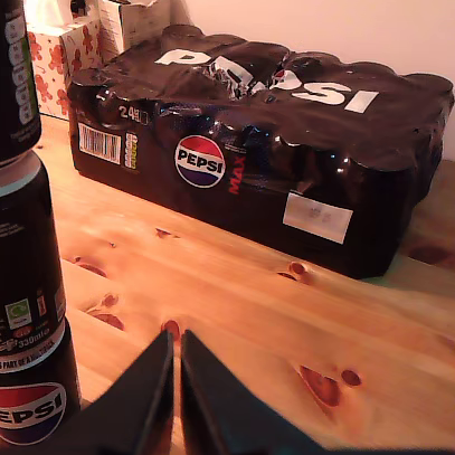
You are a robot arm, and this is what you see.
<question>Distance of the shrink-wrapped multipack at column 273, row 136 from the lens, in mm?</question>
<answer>477</answer>
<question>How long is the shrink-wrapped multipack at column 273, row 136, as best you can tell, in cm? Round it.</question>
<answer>39</answer>
